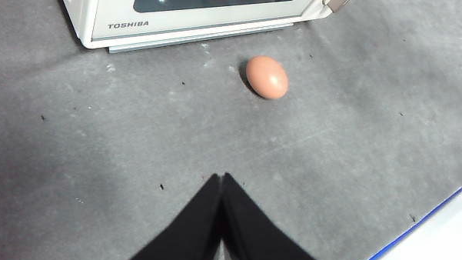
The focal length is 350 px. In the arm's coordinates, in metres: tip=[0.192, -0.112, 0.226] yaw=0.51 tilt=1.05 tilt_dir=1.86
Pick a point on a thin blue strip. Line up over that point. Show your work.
Thin blue strip: pixel (404, 235)
Going straight down, the gripper lands: below the picture
Offset right in the picture ≈ 0.315 m
Offset up in the picture ≈ 0.071 m
Picture right, in the arm's axes = (cos(yaw), sin(yaw)) = (cos(0.51), sin(0.51)) = (0.873, 0.488)
Picture up, in the arm's axes = (-sin(yaw), cos(yaw)) = (-0.488, 0.873)
Move = offset right × picture right + offset up × picture up = 0.315 × (0.873, 0.488) + 0.071 × (-0.488, 0.873) = (0.240, 0.216) m
New position = tip + move = (0.192, -0.112) + (0.240, 0.216) = (0.432, 0.104) m
Length of the move = √(0.240² + 0.216²) = 0.323 m
Lined up before the move (within 0.02 m)? 0.323 ≥ 0.02, so no
